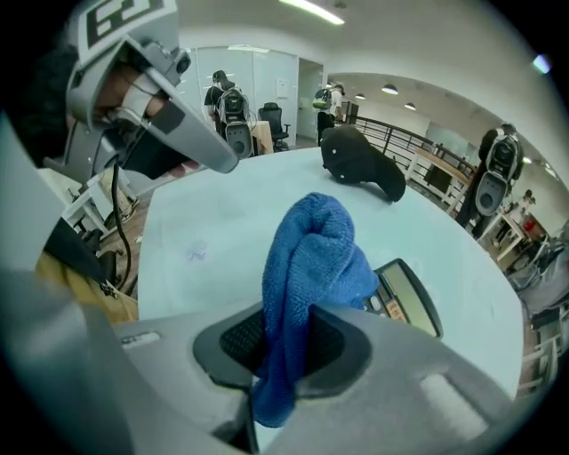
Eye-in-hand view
Distance from camera to point (x=183, y=299): does it exceed 300mm?
a: No
b: Yes
a: No
What is the distance between the camera and point (x=363, y=197)?
a: 298mm
b: 136mm
c: 650mm
d: 62mm
a: 298mm
What's the camera's distance to point (x=183, y=124)?
a: 603mm
b: 284mm
c: 134mm
d: 63mm
d: 63mm
depth check: point (x=210, y=217) beyond point (x=250, y=268)?
a: No
b: Yes
b: Yes
So how far away from us is point (x=172, y=243) in this picture?
a: 94mm
b: 200mm
b: 200mm
Distance of point (x=246, y=227) from the lens?
a: 227mm
b: 73mm
c: 156mm
d: 107mm
a: 227mm
